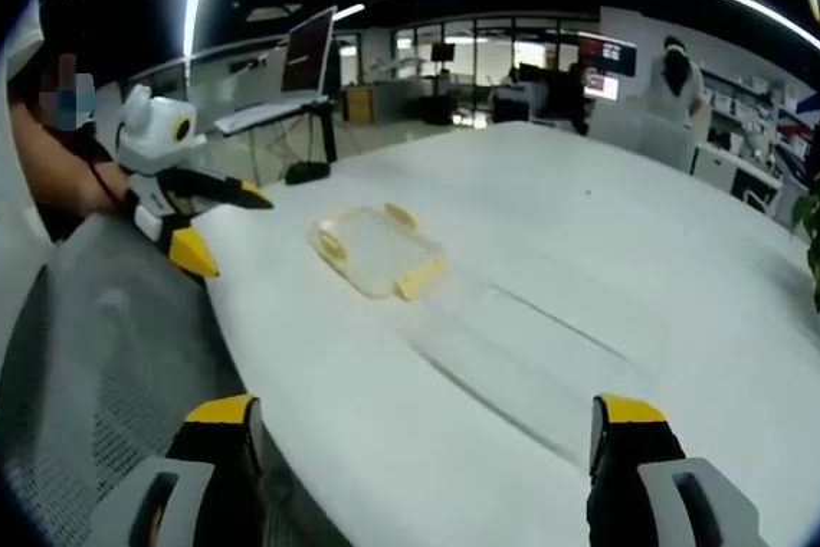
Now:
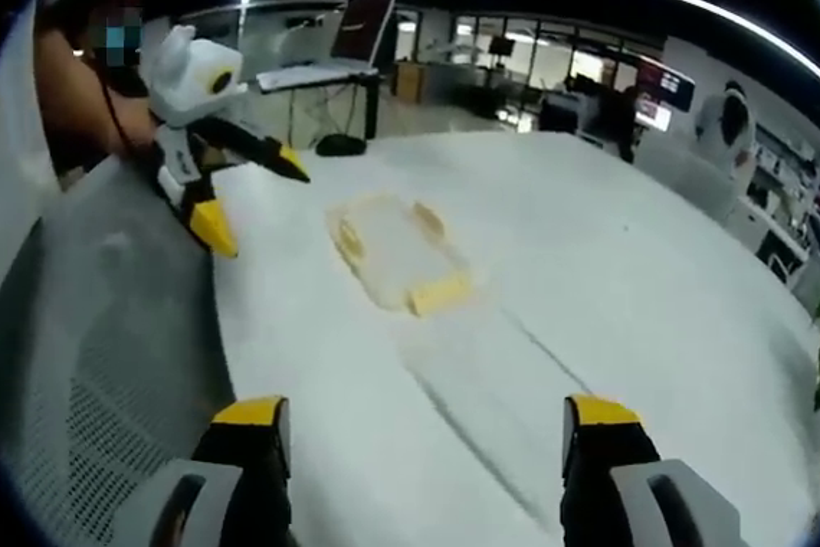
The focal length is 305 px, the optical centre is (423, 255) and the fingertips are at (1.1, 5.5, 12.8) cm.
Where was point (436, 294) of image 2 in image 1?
[418, 277]
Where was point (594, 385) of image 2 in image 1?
[591, 330]
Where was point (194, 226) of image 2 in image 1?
[175, 253]
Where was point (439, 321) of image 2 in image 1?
[427, 300]
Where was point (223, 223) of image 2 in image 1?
[202, 247]
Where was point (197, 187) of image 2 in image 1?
[173, 220]
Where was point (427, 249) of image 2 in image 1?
[403, 242]
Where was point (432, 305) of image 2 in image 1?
[417, 288]
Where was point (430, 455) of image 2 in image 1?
[445, 416]
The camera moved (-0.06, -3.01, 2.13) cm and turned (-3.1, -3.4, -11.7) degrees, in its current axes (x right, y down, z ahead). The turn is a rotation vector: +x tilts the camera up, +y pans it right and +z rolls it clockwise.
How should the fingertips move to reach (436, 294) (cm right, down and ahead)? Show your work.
Match in image 1: (418, 277)
Lens distortion: small
With the camera's turn undone = (418, 277) rotated by (3.1, 3.4, 11.7) degrees = (433, 261)
Parallax in y = 261 - 294 = -33 px
Pixels from centre = 261 - 255 = 6 px
Depth = (focal length * move down - pixels from centre * move ahead) / parallax = (305 * (-3.01) - 6 * 2.13) / (-33) = (-918.05 - 12.78) / (-33) = -930.83 / (-33) = 28.2 cm
Right of the camera = (x - centre x) * depth / focal length = (436 - 423) * 28.2 / 305 = 1.2 cm
Down from the camera = (y - centre y) * depth / focal length = (294 - 255) * 28.2 / 305 = 3.6 cm
From the fingertips = (right, down, depth) - fingertips = (1.2, 3.6, 28.2) - (1.1, 5.5, 12.8) = (0.1, -1.9, 15.4) cm
Between the fingers? no
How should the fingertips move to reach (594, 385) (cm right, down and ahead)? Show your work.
Match in image 1: (591, 330)
Lens distortion: too large to triangulate
Depth by eye ~ 22.0 cm
Right of the camera ~ 15.1 cm
Down from the camera ~ 11.4 cm
From the fingertips = (right, down, depth) - fingertips = (15.1, 11.4, 22.0) - (1.1, 5.5, 12.8) = (14.0, 5.9, 9.2) cm
Between the fingers? no
